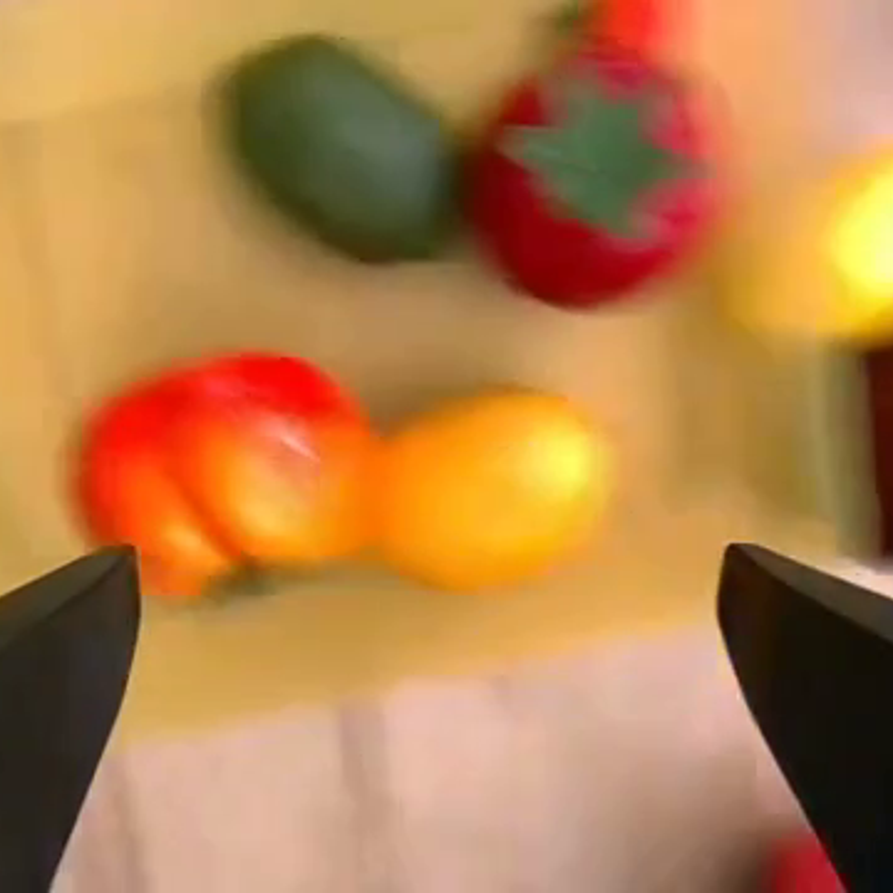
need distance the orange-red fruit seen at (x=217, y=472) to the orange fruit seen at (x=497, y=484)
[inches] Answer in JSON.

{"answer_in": 3.0}

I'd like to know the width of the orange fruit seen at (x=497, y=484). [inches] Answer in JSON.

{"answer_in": 2.6}

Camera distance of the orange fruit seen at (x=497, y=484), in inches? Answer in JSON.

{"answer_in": 8.7}

